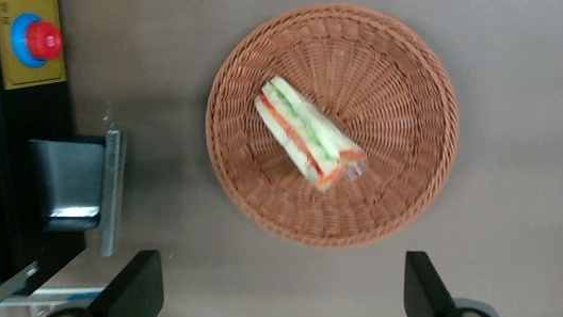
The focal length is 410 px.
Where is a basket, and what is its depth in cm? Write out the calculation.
Location: (355, 61)
Opposite edges: (206, 125), (457, 125)
Apparent span = 457 - 206 = 251 px
Real span: about 29.0 cm
Distance from the camera = focal length * real span / apparent span = 410 * 29.0 / 251 = 47.4 cm
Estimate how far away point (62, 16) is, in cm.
51.3
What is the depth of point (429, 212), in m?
0.557
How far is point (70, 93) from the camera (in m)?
0.536
